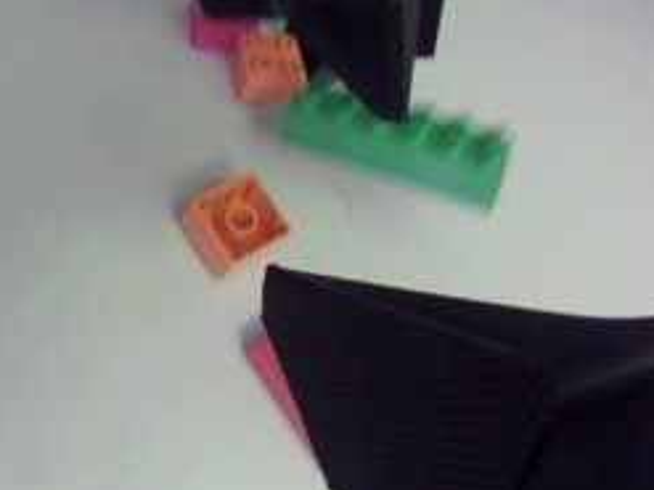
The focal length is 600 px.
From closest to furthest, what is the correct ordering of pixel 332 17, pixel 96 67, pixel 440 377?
pixel 440 377
pixel 332 17
pixel 96 67

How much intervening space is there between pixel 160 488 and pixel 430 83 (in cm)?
26.4

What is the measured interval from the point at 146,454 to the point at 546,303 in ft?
0.727

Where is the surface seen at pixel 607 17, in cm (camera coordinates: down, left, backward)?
(-19.1, -29.0, -51.5)

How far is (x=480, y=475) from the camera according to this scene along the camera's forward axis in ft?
0.217

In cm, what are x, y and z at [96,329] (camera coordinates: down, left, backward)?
(3.4, 8.5, -21.5)

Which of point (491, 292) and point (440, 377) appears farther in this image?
point (491, 292)

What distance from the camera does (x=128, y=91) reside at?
263 millimetres

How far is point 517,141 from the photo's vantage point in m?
0.365

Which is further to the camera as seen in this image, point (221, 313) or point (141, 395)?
point (221, 313)

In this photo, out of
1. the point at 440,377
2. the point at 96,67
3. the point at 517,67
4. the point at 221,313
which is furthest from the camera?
the point at 517,67

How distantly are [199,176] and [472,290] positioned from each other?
14.8cm

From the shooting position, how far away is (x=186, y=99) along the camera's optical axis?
0.275m

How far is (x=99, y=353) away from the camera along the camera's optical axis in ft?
0.696

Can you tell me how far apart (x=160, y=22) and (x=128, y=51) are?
28mm

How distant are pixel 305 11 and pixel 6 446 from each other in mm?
175

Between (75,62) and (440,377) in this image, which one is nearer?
(440,377)

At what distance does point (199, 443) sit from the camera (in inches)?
8.53

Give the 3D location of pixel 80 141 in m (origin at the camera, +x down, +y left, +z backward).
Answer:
(-0.044, 0.106, -0.242)

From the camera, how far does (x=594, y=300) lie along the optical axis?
0.340 m

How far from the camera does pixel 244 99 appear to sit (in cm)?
28.4

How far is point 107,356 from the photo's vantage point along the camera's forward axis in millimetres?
213

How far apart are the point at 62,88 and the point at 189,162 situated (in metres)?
0.069
